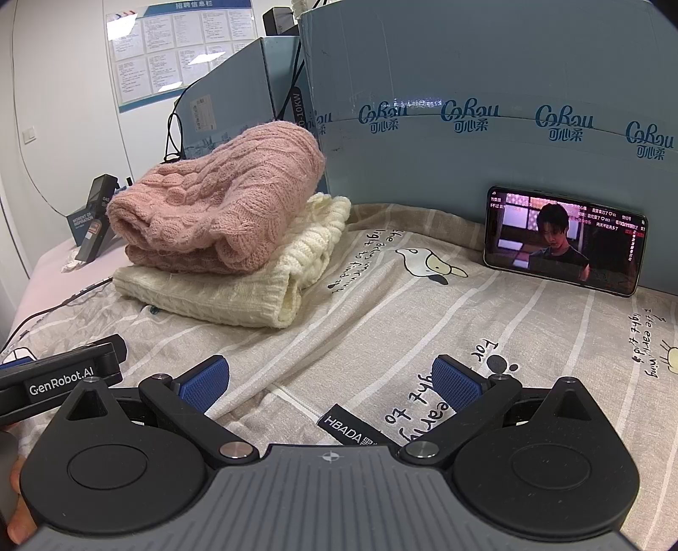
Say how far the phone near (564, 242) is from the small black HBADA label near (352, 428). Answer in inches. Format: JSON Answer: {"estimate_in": 8.5}
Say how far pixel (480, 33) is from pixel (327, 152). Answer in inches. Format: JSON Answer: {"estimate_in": 8.1}
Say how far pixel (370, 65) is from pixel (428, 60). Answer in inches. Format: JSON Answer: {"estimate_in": 2.3}
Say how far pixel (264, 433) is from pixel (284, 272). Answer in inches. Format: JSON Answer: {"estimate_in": 4.1}
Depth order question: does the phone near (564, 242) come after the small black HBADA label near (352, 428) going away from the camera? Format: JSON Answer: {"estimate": true}
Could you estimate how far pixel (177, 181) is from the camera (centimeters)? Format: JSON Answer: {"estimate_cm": 28.5}
